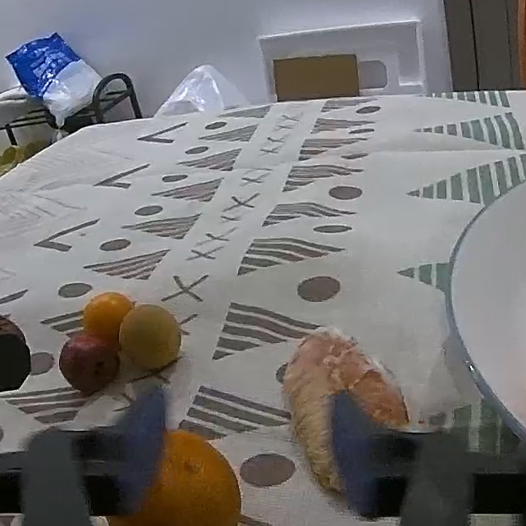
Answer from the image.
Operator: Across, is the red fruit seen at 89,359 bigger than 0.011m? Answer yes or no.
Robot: Yes.
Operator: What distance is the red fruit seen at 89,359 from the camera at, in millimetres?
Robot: 242mm.
